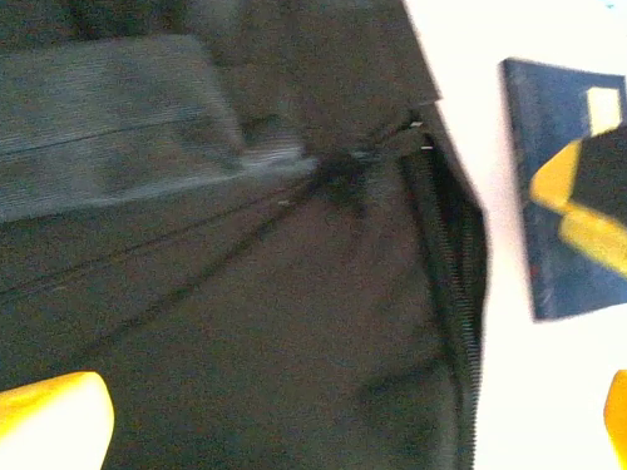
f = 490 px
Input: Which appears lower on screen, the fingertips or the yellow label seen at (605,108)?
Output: the fingertips
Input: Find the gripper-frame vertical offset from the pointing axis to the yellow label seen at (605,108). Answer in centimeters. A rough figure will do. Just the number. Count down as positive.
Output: 3
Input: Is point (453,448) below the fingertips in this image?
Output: yes
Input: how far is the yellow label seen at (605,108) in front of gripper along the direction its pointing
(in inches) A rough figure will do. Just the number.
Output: 13
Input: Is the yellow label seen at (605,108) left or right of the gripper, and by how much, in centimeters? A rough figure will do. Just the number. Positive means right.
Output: 20
